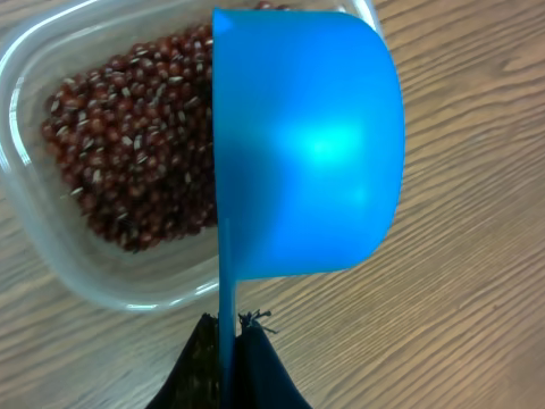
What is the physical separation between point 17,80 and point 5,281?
0.330 ft

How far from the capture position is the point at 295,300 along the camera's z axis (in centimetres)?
24.8

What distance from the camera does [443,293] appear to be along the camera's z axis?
0.303 m

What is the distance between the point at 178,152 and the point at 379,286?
0.182m

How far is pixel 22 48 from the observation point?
0.166 metres

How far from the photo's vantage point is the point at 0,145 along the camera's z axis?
16.6 centimetres

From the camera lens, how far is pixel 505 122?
306mm

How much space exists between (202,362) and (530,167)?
349mm

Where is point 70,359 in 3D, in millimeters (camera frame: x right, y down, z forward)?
(-111, 86, 193)

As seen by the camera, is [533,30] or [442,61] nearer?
[442,61]

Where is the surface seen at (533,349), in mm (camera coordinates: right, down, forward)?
(237, 132, 358)

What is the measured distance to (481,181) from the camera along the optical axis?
304 mm

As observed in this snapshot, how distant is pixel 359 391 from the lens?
281 mm

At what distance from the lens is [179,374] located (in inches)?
2.45

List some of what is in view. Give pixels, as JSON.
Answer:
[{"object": "blue scoop", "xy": [310, 149]}]

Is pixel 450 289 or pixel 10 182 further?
pixel 450 289

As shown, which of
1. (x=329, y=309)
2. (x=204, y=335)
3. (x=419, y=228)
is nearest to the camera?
(x=204, y=335)

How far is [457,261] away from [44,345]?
11.55 inches
